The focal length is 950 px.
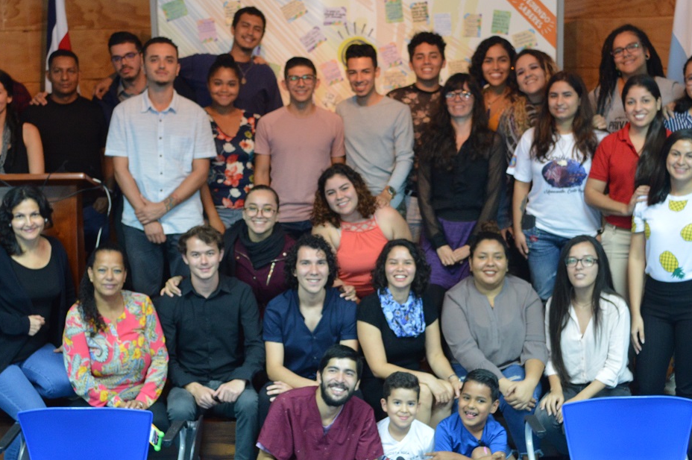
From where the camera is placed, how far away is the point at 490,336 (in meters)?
4.23

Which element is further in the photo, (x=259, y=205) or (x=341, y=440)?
(x=259, y=205)

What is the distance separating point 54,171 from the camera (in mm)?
4959

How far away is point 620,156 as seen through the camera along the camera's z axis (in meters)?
4.31

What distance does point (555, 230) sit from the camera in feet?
14.8

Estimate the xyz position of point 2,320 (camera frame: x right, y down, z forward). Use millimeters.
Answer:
(-1482, 393, 4090)

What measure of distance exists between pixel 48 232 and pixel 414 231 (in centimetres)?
188

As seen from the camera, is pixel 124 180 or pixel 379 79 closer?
pixel 124 180

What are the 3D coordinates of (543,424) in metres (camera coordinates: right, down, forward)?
(0.81, 0.80, 3.88)

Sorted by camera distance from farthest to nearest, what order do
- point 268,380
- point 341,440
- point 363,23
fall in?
point 363,23
point 268,380
point 341,440

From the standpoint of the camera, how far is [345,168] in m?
4.54

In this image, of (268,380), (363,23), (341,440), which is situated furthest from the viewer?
(363,23)

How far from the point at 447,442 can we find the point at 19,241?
6.73 feet

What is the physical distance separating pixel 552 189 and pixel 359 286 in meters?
1.02

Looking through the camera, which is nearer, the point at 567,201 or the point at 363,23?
the point at 567,201

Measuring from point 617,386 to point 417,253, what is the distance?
1.05 metres

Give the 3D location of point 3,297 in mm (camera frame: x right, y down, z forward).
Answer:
(-1503, 295, 4160)

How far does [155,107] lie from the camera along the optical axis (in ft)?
15.6

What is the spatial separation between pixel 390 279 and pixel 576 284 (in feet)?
2.63

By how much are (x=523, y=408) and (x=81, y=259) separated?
2.17 metres

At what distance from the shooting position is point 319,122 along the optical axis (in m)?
4.89

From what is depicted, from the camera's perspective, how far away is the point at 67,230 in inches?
176

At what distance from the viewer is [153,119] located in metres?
4.76
